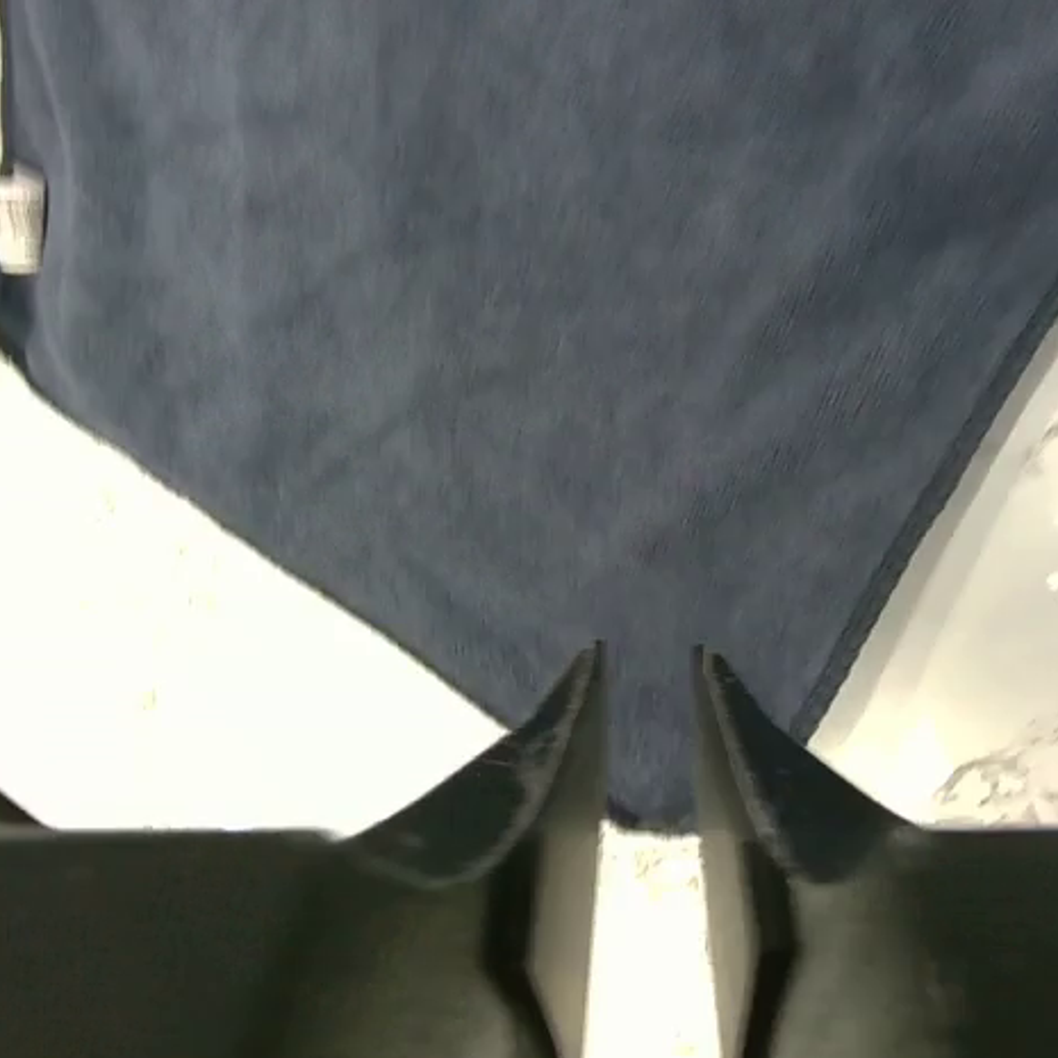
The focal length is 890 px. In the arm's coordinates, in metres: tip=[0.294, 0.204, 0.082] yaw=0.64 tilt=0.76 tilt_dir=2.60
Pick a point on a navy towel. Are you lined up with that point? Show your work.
Navy towel: pixel (563, 324)
Where the gripper would land if lowered straight down: (746, 589)
Offset right in the picture ≈ -0.044 m
Offset up in the picture ≈ 0.061 m
Picture right, in the arm's axes = (cos(yaw), sin(yaw)) = (cos(0.64), sin(0.64)) = (0.802, 0.597)
Picture up, in the arm's axes = (-sin(yaw), cos(yaw)) = (-0.597, 0.802)
Move = offset right * picture right + offset up * picture up = -0.044 * (0.802, 0.597) + 0.061 * (-0.597, 0.802) = (-0.072, 0.023) m
Goal = tip + move = (0.294, 0.204) + (-0.072, 0.023) = (0.222, 0.227) m
Length of the move = sqrt((-0.072)^2 + 0.023^2) = 0.076 m
Lined up (within 0.02 m)? 0.076 >= 0.02, so no
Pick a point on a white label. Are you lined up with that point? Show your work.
White label: pixel (12, 210)
Where the gripper would land if lowered straight down: (746, 589)
Offset right in the picture ≈ -0.239 m
Offset up in the picture ≈ 0.104 m
Picture right, in the arm's axes = (cos(yaw), sin(yaw)) = (cos(0.64), sin(0.64)) = (0.802, 0.597)
Picture up, in the arm's axes = (-sin(yaw), cos(yaw)) = (-0.597, 0.802)
Move = offset right * picture right + offset up * picture up = -0.239 * (0.802, 0.597) + 0.104 * (-0.597, 0.802) = (-0.254, -0.059) m
Goal = tip + move = (0.294, 0.204) + (-0.254, -0.059) = (0.040, 0.145) m
Length of the move = sqrt((-0.254)^2 + (-0.059)^2) = 0.261 m
Lined up (within 0.02 m)? 0.261 >= 0.02, so no
